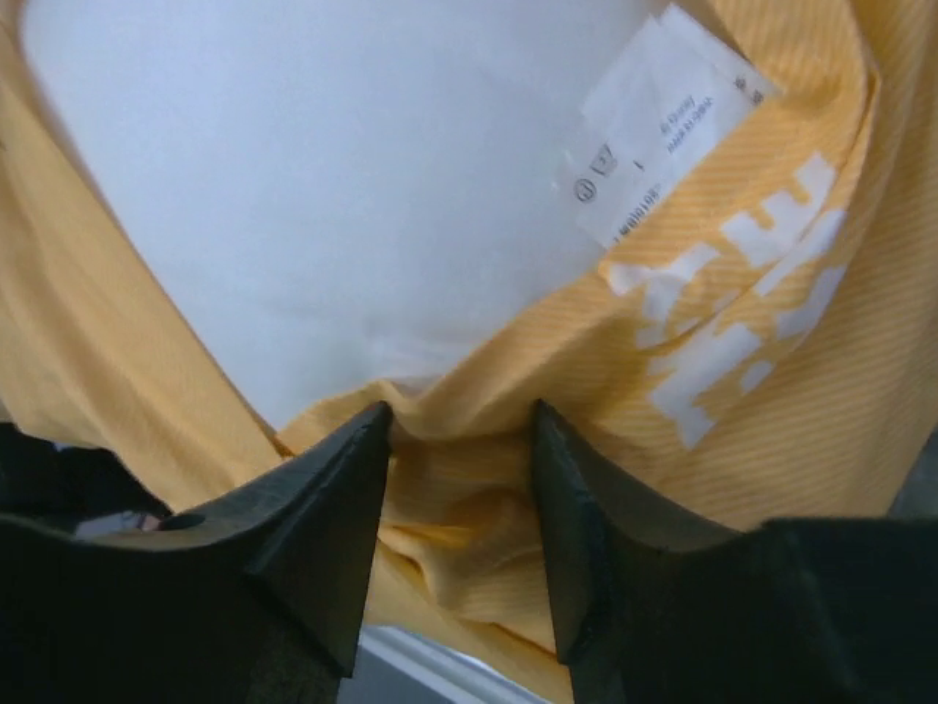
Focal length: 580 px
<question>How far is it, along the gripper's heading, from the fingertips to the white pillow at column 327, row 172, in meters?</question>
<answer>0.054 m.</answer>
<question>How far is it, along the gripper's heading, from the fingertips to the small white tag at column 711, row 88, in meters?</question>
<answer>0.047 m.</answer>
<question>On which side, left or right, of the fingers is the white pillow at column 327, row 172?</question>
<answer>Left.</answer>
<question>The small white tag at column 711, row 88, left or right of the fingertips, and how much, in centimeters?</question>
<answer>Right 5.7 cm.</answer>
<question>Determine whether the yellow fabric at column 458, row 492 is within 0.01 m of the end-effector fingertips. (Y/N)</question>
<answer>N.</answer>
